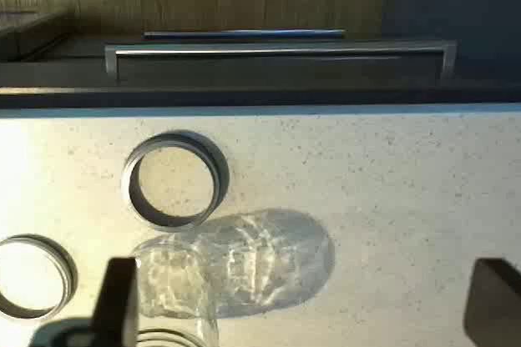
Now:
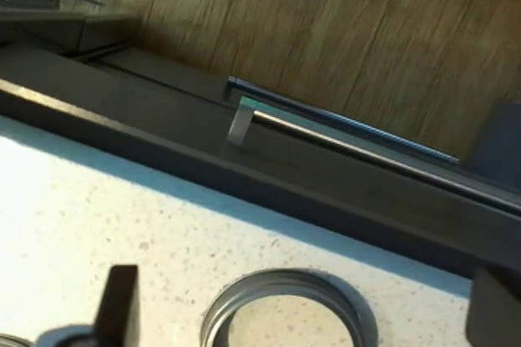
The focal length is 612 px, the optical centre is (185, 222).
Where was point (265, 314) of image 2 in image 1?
[155, 167]
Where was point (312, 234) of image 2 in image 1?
[163, 111]
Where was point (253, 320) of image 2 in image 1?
[150, 173]
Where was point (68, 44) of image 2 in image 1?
[9, 53]
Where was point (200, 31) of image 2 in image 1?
[125, 1]
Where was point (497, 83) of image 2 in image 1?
out of view
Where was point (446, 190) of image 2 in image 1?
[254, 57]
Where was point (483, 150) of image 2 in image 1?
[389, 13]
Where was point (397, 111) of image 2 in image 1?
[310, 7]
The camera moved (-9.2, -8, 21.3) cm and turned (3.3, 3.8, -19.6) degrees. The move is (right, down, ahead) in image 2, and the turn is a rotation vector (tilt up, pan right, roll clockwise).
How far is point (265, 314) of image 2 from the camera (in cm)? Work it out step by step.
Match in image 1: (155, 167)
Lens distortion: small
With the camera's turn undone = (155, 167) rotated by (-3.3, -3.8, 19.6) degrees = (129, 188)
Parallax in x = 129 - 265 = -136 px
Pixels from centre = 129 - 185 = -56 px
Depth = (focal length * move right - pixels from centre * move ahead) / parallax = (612 * (-9.2) - (-56) * 21.3) / (-136) = (-5630.4 - (-1192.8)) / (-136) = -4437.6 / (-136) = 32.6 cm
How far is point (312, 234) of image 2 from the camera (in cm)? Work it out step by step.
Match in image 1: (163, 111)
Lens distortion: small
With the camera's turn undone = (163, 111) rotated by (-3.3, -3.8, 19.6) degrees = (156, 138)
Parallax in x = 156 - 312 = -156 px
Pixels from centre = 156 - 185 = -29 px
Depth = (focal length * move right - pixels from centre * move ahead) / parallax = (612 * (-9.2) - (-29) * 21.3) / (-156) = (-5630.4 - (-617.7)) / (-156) = -5012.7 / (-156) = 32.1 cm
